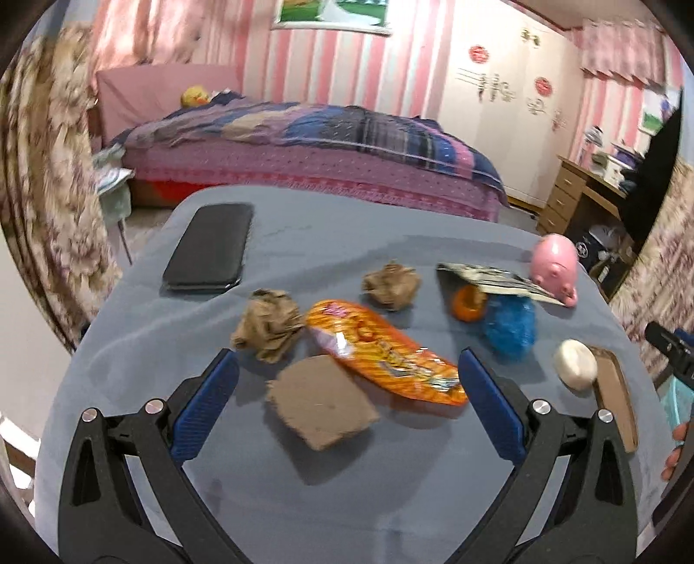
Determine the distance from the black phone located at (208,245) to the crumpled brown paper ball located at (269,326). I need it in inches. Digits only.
5.7

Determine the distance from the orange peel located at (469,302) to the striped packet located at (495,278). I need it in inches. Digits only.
1.7

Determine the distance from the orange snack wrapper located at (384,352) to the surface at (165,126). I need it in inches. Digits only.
61.8

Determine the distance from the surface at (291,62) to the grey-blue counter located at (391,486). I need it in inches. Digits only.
130.4

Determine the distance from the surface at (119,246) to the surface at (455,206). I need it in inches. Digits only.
54.7

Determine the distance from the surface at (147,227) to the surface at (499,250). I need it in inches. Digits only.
61.9

